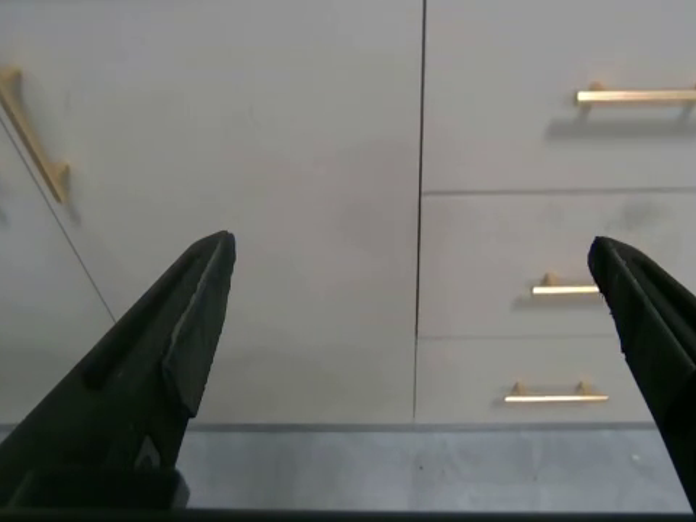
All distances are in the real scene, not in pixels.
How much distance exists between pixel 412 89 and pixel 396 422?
0.54 m

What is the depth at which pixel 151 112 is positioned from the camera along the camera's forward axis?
0.42 metres

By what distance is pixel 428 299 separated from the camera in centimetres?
55.3

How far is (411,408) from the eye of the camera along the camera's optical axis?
2.357 ft

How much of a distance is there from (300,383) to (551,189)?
1.431 ft

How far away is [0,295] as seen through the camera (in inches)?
23.83

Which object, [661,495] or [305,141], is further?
[661,495]

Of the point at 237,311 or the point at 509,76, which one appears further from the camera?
the point at 237,311

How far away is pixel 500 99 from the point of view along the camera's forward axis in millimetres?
393

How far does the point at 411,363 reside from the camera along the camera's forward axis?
2.095 ft

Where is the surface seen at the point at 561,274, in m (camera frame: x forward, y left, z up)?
(0.517, -0.243, -0.016)

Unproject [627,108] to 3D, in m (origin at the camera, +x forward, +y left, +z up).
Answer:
(0.391, -0.242, 0.132)

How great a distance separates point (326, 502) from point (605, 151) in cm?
62.9

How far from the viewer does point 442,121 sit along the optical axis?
0.41 metres

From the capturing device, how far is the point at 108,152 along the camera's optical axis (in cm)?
45.8

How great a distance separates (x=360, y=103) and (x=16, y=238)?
0.41 meters

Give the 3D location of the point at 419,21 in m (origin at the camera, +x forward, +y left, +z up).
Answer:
(0.357, -0.056, 0.183)

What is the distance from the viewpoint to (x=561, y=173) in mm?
435

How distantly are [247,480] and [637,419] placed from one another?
625mm

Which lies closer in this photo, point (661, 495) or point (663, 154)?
point (663, 154)

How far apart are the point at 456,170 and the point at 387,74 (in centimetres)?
11.1
